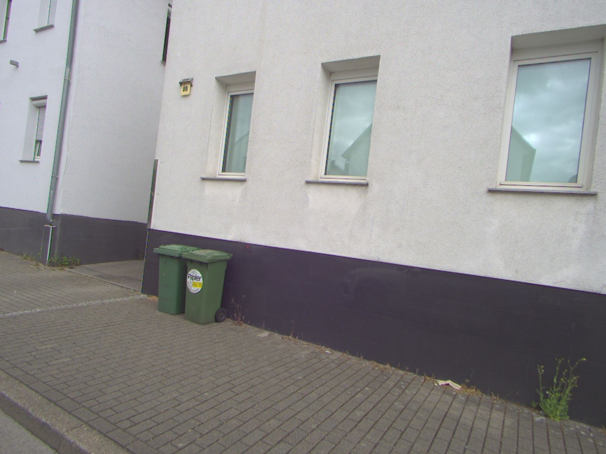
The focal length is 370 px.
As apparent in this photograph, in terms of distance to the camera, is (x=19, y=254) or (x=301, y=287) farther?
(x=19, y=254)

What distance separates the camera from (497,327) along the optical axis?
3604mm

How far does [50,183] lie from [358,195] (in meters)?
7.02

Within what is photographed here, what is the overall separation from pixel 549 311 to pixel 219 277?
3732mm

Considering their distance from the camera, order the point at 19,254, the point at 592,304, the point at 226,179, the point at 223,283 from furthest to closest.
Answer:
the point at 19,254 > the point at 226,179 > the point at 223,283 > the point at 592,304

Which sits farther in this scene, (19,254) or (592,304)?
(19,254)

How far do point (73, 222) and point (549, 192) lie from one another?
8465mm

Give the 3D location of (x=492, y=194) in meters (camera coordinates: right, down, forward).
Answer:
(1.89, -0.31, 3.75)

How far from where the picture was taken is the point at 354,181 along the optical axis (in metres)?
4.75

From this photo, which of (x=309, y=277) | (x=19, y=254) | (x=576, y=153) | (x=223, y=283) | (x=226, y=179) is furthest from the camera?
(x=19, y=254)

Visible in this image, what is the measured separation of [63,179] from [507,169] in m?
8.07

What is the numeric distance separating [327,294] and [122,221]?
6494mm

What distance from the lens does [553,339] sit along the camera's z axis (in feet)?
11.0

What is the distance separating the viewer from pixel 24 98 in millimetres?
8757

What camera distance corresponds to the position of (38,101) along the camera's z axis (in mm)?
8589

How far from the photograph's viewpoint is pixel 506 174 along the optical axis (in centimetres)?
398

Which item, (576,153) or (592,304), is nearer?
(592,304)

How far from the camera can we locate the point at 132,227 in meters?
9.19

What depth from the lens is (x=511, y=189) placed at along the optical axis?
12.8 feet

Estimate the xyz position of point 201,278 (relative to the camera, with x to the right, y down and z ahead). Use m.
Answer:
(-1.31, 0.64, 4.78)

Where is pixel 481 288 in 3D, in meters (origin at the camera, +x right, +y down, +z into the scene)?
(1.77, 0.59, 3.71)

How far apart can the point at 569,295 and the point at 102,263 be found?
8.73 m

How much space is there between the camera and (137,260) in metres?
9.31
